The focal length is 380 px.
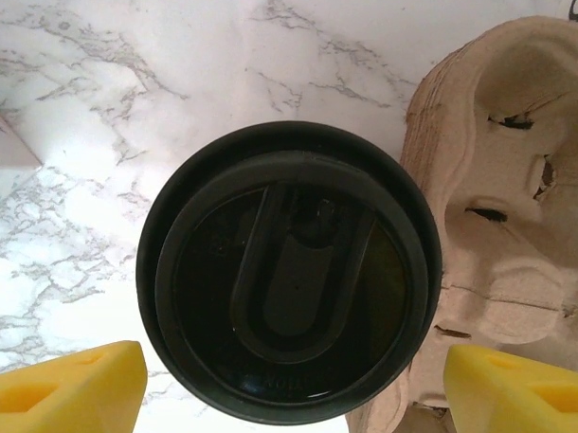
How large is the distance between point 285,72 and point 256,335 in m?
0.15

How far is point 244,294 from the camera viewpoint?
9.6 cm

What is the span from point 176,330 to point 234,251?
0.087ft

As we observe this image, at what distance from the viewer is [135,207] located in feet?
0.70

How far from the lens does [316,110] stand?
20.8 cm

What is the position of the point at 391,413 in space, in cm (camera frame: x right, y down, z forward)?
(4.3, 8.3, 15.6)

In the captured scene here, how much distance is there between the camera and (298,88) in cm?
20.6

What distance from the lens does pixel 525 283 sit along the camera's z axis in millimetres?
146

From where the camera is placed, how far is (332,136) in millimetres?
103

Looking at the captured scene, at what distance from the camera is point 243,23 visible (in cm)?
20.0

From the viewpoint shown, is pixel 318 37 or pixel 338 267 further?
pixel 318 37

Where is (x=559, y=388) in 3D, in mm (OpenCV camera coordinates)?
(51, 33, 69)

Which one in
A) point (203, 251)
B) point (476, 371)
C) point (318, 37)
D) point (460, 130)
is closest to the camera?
point (476, 371)

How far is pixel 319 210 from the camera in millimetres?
94

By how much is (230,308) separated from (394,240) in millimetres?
46

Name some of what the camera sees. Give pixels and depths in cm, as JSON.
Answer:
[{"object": "takeout coffee", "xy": [292, 296], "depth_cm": 9.7}]

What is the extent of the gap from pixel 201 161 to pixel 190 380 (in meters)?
0.06

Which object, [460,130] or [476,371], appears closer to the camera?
[476,371]
